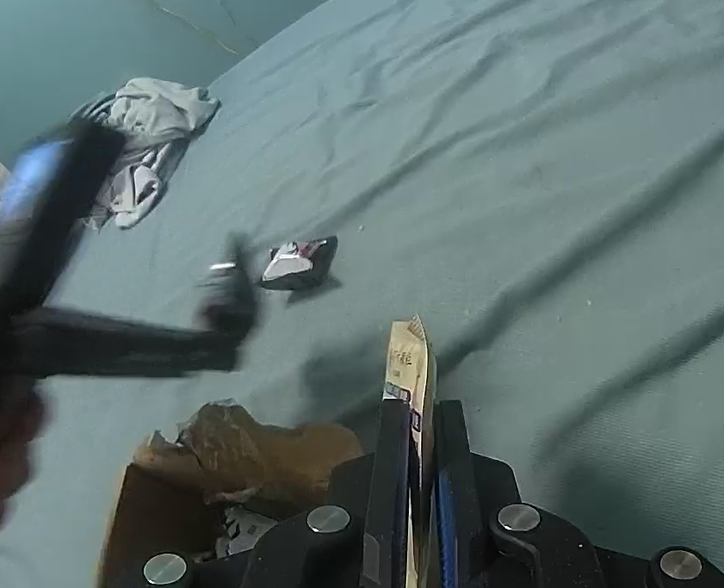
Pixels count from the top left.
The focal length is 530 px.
Give me the range from the camera to the spot at pixel <493, 122>. -> 40.2 centimetres.
Which sits in front relative to the camera, the spot at pixel <530, 287> or the spot at pixel <223, 380>? -> The spot at pixel <530, 287>.
Depth estimate for the spot at pixel <133, 188>, please. -> 75.8 centimetres.
Is the spot at pixel <372, 236> farther from the camera than the spot at pixel <341, 430>, or is it the other way around? -> The spot at pixel <372, 236>.
Estimate the distance that separates the spot at pixel <133, 188> and the spot at pixel <341, 430>. -> 65.8 centimetres.
Please report the distance between the lens and the spot at pixel <696, 77>. -> 30.6 centimetres.
